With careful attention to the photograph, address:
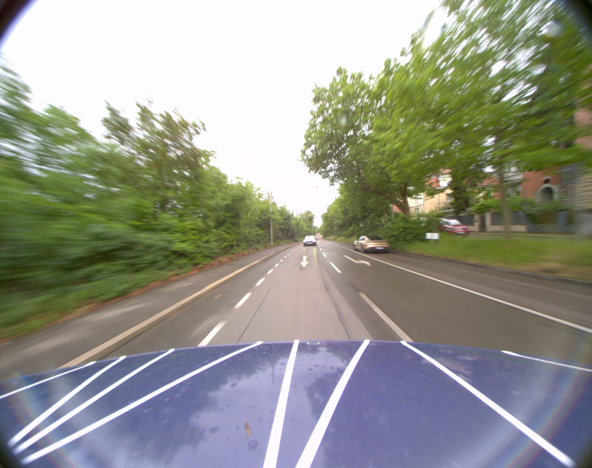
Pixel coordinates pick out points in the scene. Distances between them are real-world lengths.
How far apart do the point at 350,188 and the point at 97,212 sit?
18.9m

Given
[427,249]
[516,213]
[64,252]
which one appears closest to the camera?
[64,252]

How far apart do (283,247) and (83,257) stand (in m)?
21.8

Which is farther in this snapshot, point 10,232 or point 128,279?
point 128,279

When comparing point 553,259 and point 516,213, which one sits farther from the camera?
point 516,213

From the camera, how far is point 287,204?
126 feet

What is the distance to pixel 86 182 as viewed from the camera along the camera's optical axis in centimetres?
725

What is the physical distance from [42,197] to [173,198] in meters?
3.61

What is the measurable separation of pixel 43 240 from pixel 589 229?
636 inches

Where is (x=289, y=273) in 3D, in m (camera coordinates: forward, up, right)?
(9.10, -1.62, -0.35)

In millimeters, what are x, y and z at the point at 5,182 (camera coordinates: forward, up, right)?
(5890, 1510, -8276)

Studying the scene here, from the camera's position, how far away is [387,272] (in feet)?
28.4

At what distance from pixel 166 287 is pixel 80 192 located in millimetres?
3416

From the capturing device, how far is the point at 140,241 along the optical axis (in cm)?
638

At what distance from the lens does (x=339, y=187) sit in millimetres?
34772

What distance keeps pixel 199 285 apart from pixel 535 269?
36.2ft

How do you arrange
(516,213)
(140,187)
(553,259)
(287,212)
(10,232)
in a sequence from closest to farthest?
(10,232) → (553,259) → (140,187) → (516,213) → (287,212)

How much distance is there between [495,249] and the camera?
887 centimetres

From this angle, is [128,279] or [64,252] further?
[128,279]

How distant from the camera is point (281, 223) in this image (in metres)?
34.4

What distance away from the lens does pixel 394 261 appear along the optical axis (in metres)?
11.5

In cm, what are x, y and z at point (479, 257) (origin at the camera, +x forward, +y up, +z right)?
(925, -96, 810)

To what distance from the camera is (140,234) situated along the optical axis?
7802mm
